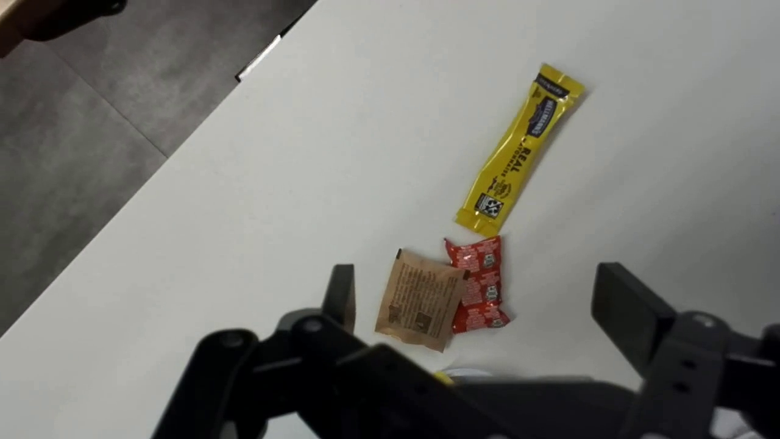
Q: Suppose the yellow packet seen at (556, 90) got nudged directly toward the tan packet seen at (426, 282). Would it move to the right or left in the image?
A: Left.
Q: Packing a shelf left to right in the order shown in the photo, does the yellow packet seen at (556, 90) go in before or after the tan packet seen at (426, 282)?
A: After.
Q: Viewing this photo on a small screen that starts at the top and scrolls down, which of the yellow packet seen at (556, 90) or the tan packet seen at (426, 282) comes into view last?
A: The tan packet.
